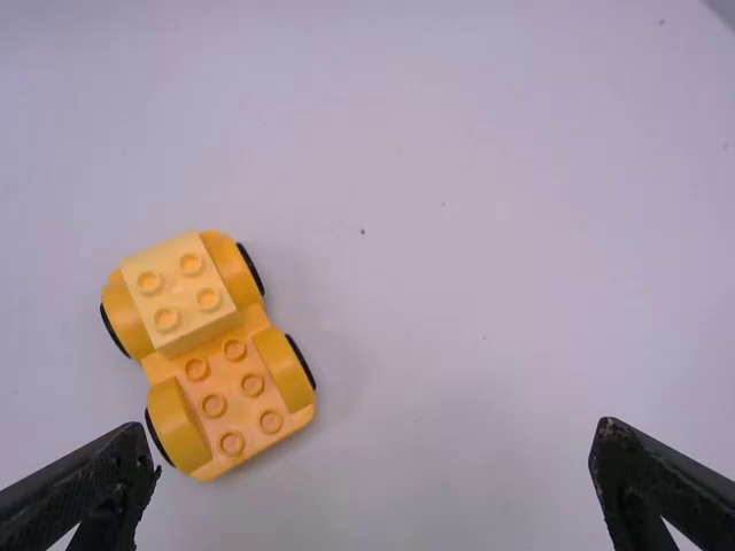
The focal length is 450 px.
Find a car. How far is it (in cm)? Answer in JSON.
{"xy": [219, 367], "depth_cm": 17.5}
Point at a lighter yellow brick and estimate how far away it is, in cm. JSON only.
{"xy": [179, 290], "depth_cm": 16.7}
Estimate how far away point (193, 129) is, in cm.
24.3
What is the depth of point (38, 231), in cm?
21.1
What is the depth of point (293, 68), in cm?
26.8
